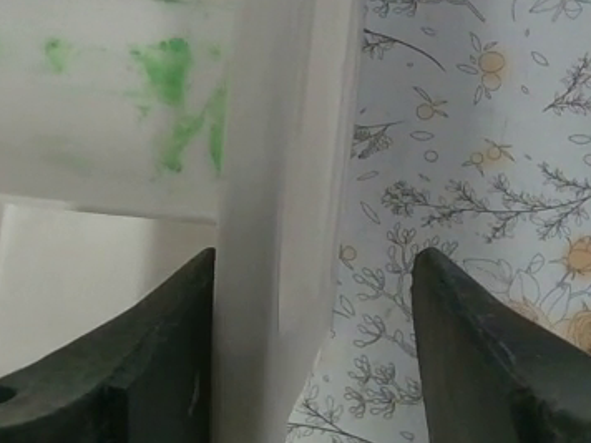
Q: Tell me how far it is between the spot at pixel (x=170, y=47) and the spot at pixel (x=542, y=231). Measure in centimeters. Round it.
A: 22 cm.
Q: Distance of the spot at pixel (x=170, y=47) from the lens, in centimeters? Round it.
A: 21 cm.
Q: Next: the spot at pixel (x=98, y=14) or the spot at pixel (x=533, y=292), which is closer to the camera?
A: The spot at pixel (x=98, y=14).
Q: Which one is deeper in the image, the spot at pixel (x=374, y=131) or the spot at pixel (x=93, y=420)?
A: The spot at pixel (x=374, y=131).
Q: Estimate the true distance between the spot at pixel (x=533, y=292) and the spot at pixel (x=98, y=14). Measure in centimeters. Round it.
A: 25 cm.
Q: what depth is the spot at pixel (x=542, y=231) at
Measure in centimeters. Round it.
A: 35 cm.
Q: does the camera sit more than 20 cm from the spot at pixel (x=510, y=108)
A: Yes.
